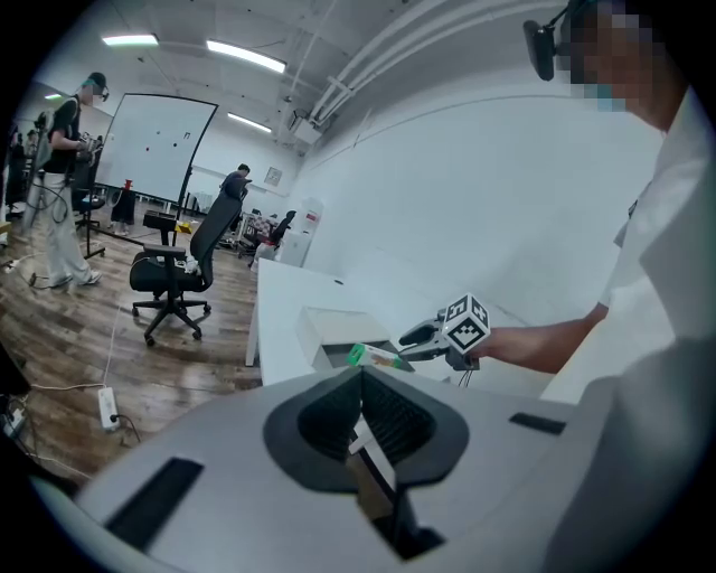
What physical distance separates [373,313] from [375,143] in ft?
5.133

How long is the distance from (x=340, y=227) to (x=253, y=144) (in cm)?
501.0

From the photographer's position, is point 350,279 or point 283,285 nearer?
point 283,285

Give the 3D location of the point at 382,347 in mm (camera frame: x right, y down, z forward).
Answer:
(71, 196, 502)

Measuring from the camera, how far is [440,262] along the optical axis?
67.5 centimetres

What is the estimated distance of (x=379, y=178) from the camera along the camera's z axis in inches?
45.14

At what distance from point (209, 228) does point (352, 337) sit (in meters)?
1.227

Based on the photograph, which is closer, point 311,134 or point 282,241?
point 282,241

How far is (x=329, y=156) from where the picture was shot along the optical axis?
7.732 ft

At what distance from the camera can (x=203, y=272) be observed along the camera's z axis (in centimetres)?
85.3

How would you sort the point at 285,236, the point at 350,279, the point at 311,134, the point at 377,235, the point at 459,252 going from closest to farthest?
the point at 459,252
the point at 377,235
the point at 350,279
the point at 285,236
the point at 311,134

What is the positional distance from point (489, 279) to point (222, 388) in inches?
56.30

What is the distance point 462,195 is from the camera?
632mm

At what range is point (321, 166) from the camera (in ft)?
8.390

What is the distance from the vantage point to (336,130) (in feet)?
8.576

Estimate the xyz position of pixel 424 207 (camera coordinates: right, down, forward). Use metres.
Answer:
(0.335, -0.397, 0.790)

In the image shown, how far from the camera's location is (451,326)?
10.52 inches

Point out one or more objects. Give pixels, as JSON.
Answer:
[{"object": "whiteboard", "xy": [158, 147]}, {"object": "office chair", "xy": [171, 274]}]
